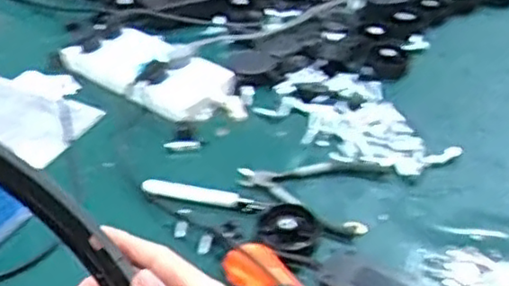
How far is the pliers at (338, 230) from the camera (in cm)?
77.9
